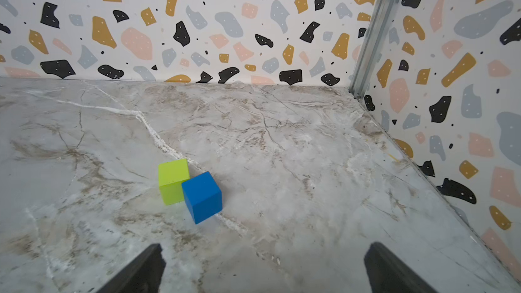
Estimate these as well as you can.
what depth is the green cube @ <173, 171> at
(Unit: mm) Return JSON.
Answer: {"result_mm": 219}
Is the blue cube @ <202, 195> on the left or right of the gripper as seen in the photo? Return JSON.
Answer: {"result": "left"}
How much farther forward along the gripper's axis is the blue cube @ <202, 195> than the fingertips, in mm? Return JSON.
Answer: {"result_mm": 93}
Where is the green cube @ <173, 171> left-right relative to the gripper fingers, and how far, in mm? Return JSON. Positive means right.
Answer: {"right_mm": -93}
